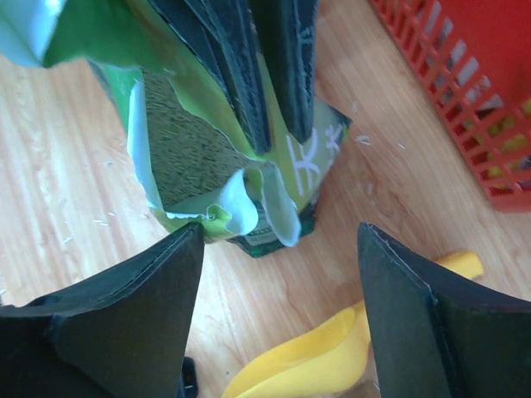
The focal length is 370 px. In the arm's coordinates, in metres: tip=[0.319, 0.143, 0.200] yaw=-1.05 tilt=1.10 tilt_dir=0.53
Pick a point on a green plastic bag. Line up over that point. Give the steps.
Green plastic bag: pixel (46, 11)
Where the gripper would land: (280, 255)
Error right in the picture ≈ -0.046 m
Error up in the picture ≈ 0.045 m
Picture right, in the arm's axes = (cos(yaw), sin(yaw)) = (cos(-1.05), sin(-1.05)) = (0.498, -0.867)
Picture up, in the arm's axes = (-sin(yaw), cos(yaw)) = (0.867, 0.498)
Move = error right * picture right + error up * picture up = -0.046 * (0.498, -0.867) + 0.045 * (0.867, 0.498) = (0.016, 0.062) m
Target = tip + move = (0.319, 0.143) + (0.016, 0.062) = (0.335, 0.205) m
Length of the move = sqrt(0.016^2 + 0.062^2) = 0.064 m
Already lined up (within 0.02 m)? 0.064 >= 0.02, so no
